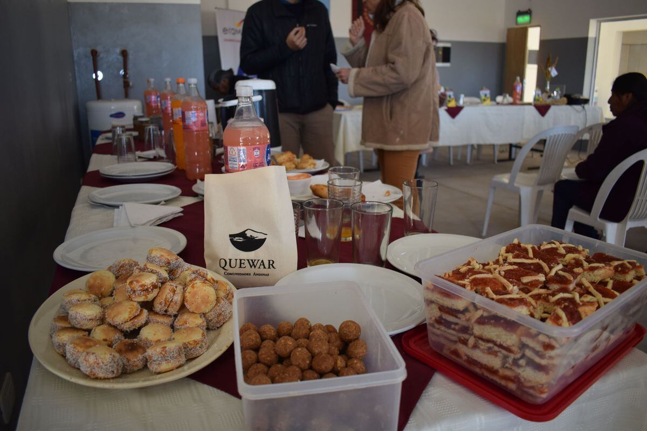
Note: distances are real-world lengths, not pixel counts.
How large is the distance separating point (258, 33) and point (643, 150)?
7.11 ft

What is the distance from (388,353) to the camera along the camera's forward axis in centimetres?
56

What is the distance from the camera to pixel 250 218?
891mm

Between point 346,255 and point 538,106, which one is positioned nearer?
point 346,255

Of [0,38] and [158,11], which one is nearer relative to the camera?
[0,38]

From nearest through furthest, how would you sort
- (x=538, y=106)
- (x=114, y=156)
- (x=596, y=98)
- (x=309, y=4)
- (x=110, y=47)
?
1. (x=114, y=156)
2. (x=309, y=4)
3. (x=110, y=47)
4. (x=538, y=106)
5. (x=596, y=98)

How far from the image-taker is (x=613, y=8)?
7527 millimetres

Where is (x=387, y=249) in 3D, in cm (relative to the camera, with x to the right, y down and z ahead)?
(15, 8, 107)

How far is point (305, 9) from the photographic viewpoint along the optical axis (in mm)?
2863

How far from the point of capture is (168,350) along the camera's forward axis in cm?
63

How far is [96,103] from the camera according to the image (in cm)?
341

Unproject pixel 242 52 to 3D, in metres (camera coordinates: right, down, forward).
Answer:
(-0.50, -1.00, 2.87)

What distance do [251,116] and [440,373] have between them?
0.75m

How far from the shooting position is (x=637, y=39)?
27.7 ft

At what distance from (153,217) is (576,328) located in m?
1.09

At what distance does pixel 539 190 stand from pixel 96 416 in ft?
11.0

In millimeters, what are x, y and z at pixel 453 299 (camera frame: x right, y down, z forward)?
(184, 119, 660)

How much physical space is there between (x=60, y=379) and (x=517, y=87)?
648cm

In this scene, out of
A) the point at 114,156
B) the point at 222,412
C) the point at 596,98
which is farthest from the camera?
the point at 596,98

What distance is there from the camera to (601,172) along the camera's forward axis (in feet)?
8.01

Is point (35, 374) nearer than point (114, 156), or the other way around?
point (35, 374)

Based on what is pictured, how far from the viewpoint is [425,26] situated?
7.36ft

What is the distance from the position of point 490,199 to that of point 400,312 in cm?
289
